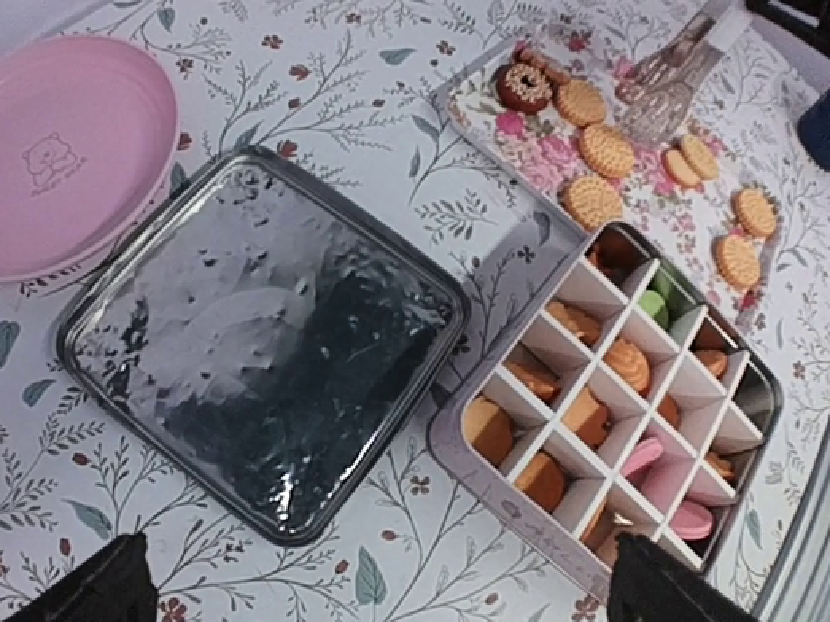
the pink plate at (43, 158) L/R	left
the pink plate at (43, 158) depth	31.2 cm
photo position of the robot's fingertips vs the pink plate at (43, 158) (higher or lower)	lower
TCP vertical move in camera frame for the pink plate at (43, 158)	up
